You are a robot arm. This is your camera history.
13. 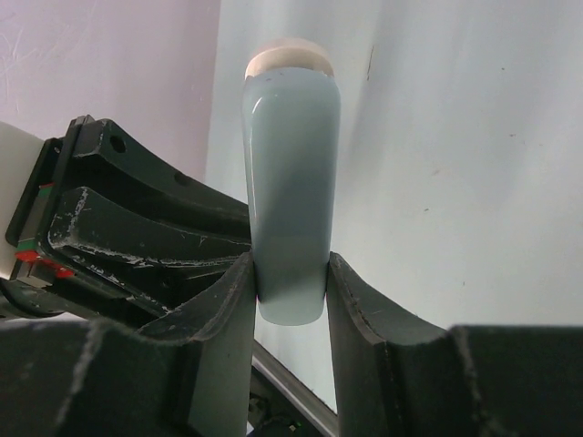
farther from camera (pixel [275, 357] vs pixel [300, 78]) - pixel [275, 357]
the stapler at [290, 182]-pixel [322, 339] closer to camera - the stapler at [290, 182]
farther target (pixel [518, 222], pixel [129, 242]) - pixel [518, 222]
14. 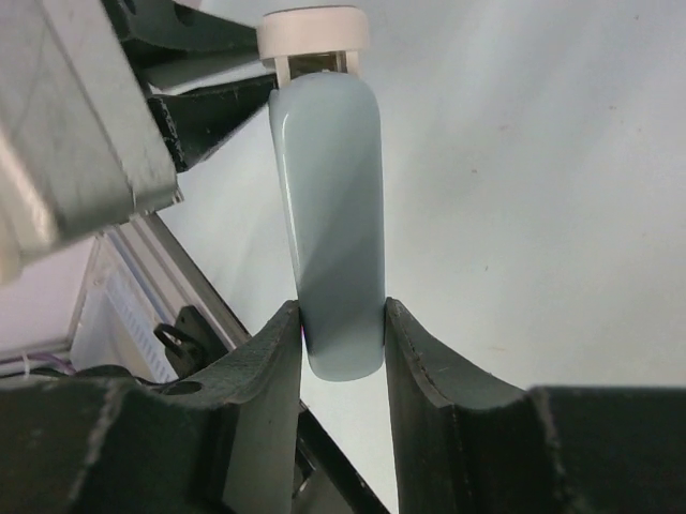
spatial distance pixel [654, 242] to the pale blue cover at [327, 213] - 0.162 m
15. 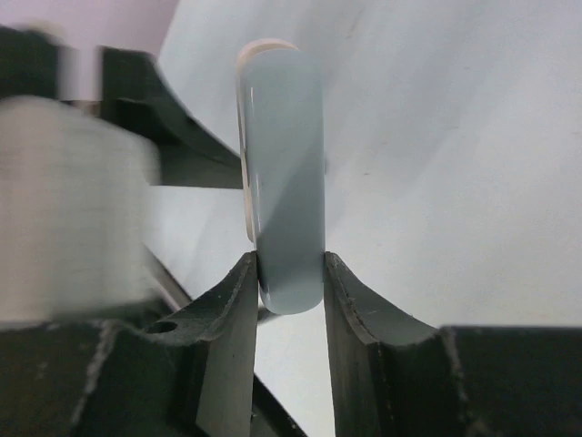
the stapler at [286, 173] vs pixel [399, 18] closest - the stapler at [286, 173]
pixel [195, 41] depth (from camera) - 0.411 m
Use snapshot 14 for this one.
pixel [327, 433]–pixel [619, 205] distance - 0.247 m
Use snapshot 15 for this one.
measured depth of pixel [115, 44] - 0.438 m
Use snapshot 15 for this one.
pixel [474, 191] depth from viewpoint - 0.234 m
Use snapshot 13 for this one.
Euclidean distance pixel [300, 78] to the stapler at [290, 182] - 0.030 m
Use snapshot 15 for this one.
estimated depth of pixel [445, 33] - 0.247 m
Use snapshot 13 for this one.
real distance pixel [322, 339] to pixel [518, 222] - 0.207 m
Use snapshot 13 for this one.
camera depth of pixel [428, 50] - 0.244 m
